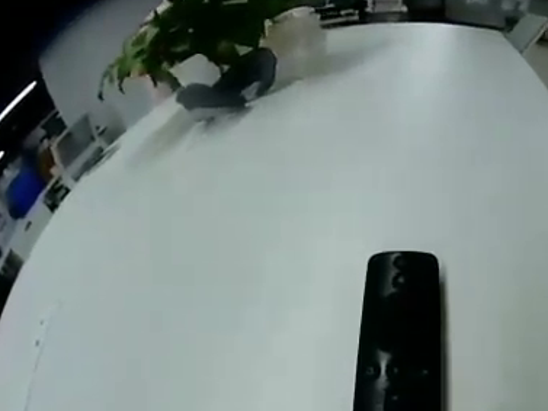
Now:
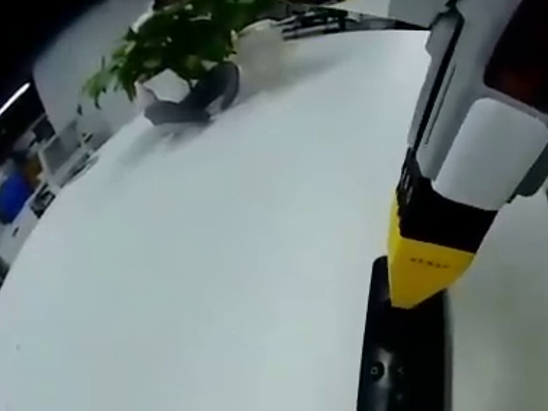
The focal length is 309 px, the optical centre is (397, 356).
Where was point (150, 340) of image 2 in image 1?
[211, 339]
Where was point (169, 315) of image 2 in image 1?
[234, 311]
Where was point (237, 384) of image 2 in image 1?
[333, 389]
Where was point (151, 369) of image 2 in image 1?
[216, 372]
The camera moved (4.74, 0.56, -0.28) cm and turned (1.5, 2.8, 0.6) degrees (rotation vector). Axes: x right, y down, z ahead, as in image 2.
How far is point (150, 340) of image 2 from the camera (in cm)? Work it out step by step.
Same point in image 1: (211, 339)
Lens distortion: too large to triangulate
Estimated depth ~ 16.0 cm
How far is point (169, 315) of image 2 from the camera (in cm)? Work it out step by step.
Same point in image 1: (234, 311)
Lens distortion: too large to triangulate
Estimated depth ~ 16.7 cm
